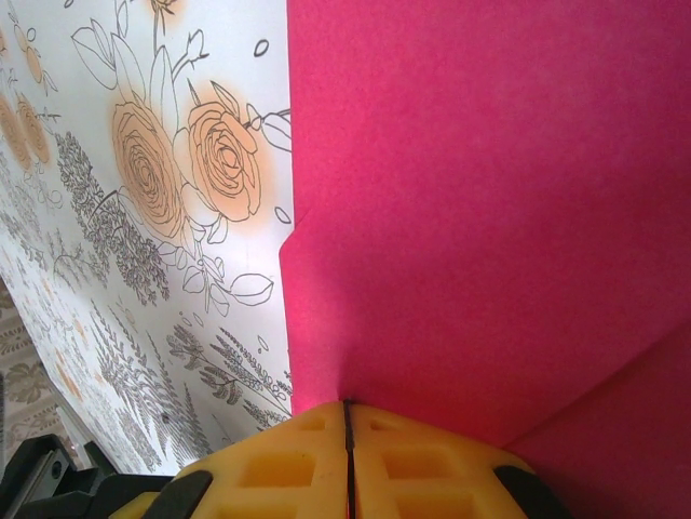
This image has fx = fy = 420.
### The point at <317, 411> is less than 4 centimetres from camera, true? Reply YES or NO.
NO

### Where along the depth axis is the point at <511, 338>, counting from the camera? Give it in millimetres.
Approximately 61 millimetres.

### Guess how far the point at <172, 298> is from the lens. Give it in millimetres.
Approximately 142 millimetres.

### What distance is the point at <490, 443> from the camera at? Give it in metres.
0.070 metres or so.

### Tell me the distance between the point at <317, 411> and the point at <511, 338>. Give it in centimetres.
Approximately 4.1 centimetres.

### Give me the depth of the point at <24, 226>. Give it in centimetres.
27.9 centimetres from the camera.

